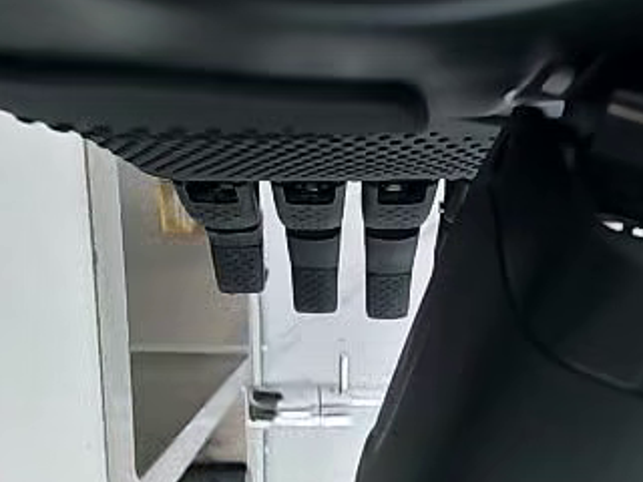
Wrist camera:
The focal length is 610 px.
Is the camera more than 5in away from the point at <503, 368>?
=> no
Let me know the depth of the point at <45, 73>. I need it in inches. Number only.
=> 2.5
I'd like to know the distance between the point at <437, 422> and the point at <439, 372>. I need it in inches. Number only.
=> 0.2
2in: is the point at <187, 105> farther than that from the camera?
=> yes
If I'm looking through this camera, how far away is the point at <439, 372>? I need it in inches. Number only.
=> 2.6
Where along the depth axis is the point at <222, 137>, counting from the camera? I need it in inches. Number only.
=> 3.1
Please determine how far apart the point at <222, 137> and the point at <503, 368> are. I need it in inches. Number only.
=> 1.7
